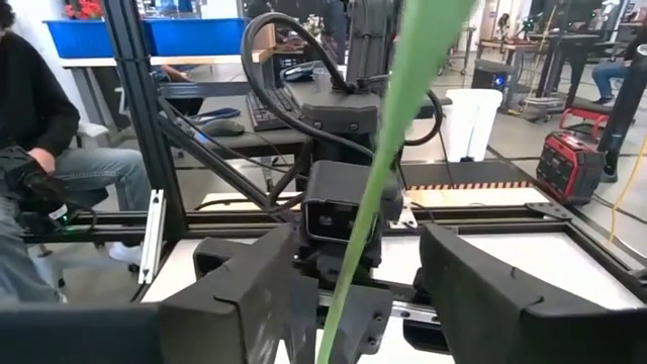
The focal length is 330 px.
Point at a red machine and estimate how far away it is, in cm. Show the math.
Location: (571, 162)
Opposite edges: (541, 156), (597, 184)
Size in pixels = sqrt((597 - 541)^2 + (184 - 156)^2) = 63 px
Actual size: about 42.8 cm
Depth = focal length * actual size / size in pixels = 330 * 42.8 / 63 = 224.2 cm
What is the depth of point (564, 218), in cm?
61.9
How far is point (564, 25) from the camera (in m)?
3.637
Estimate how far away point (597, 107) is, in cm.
319.1
